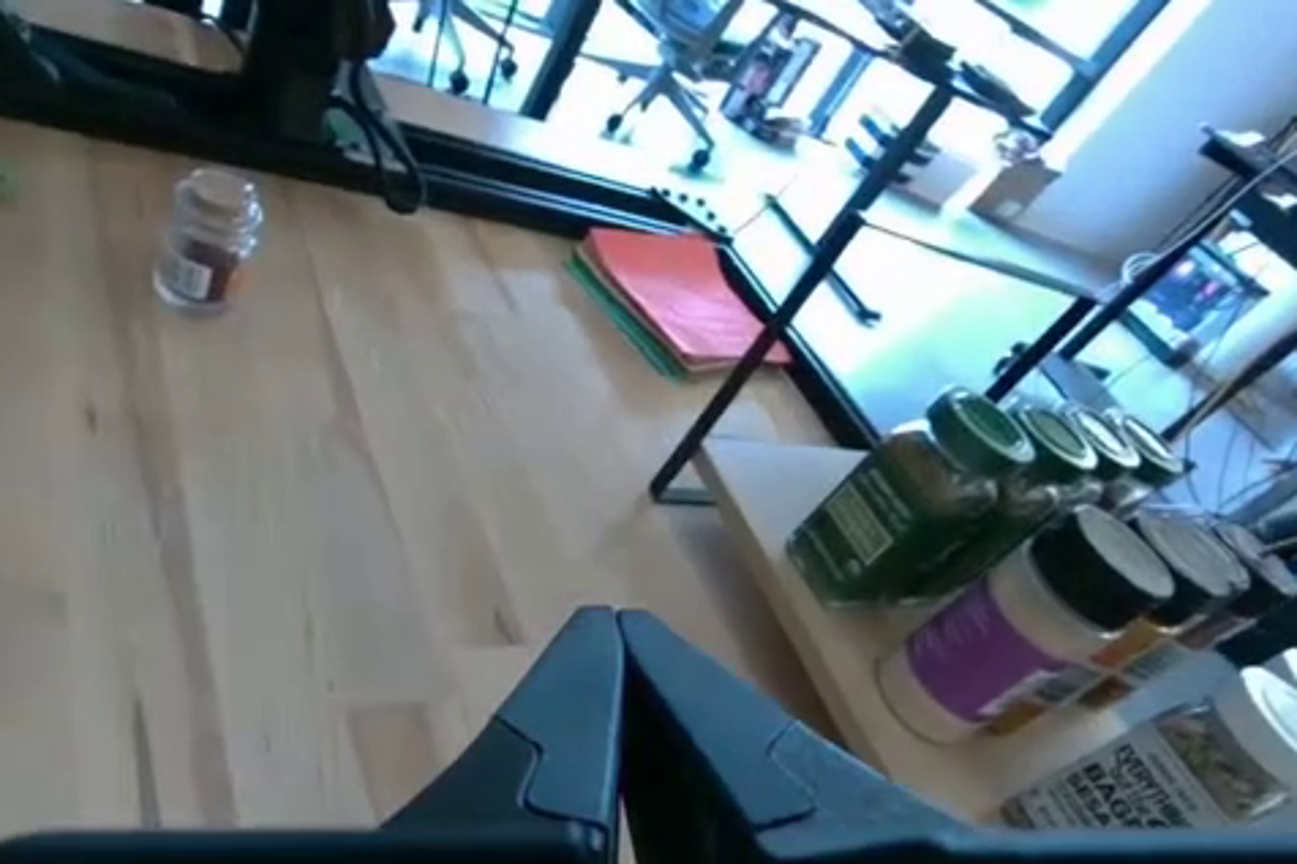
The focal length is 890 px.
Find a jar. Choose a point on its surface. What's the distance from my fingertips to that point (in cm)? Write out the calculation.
Where the fingertips would meet: pixel (620, 647), depth ≈ 10.9 cm
Jar: pixel (1023, 628), depth ≈ 33.7 cm
Ahead = object depth - fingertip depth = 33.7 - 10.9 = 22.8 cm
Right of the fingertips ≈ 17.7 cm
Down from the fingertips ≈ 3.2 cm
Total distance = √(ahead² + right² + down²) = √(22.8² + 17.7² + 3.2²) = 29.0 cm
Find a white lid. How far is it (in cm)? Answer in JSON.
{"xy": [1284, 731], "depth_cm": 29.2}
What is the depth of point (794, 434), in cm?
60.9
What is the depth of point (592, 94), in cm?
322.6
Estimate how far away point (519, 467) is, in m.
0.456
